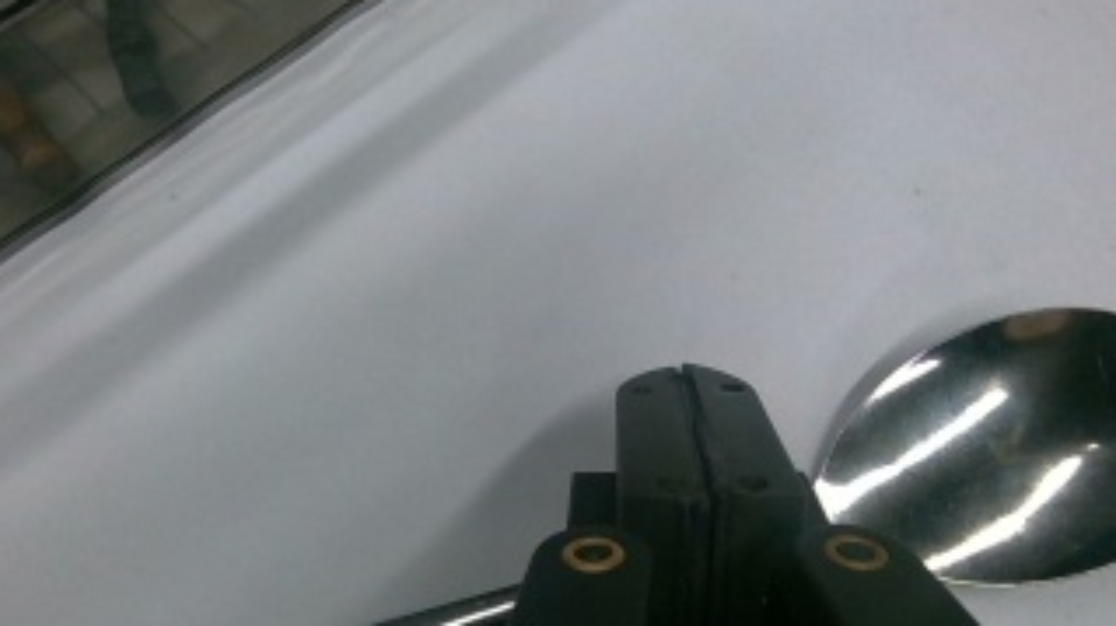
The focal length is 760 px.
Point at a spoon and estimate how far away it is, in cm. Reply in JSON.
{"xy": [1023, 456], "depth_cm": 11.2}
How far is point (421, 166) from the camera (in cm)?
13.4
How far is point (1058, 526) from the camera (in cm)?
11.4
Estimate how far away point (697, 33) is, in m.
0.14
